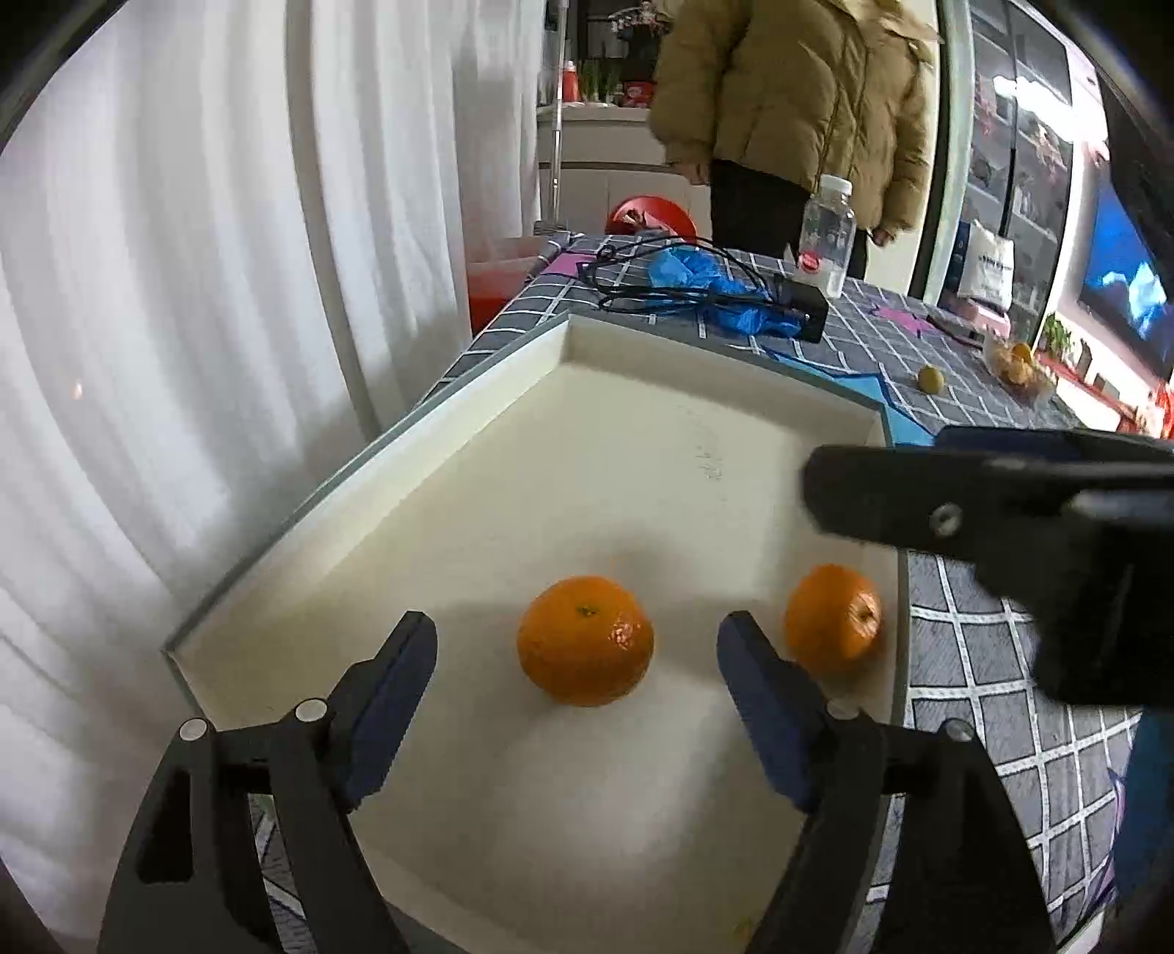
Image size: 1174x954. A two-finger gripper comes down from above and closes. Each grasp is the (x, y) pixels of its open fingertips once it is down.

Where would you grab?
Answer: [[490, 651], [677, 665]]

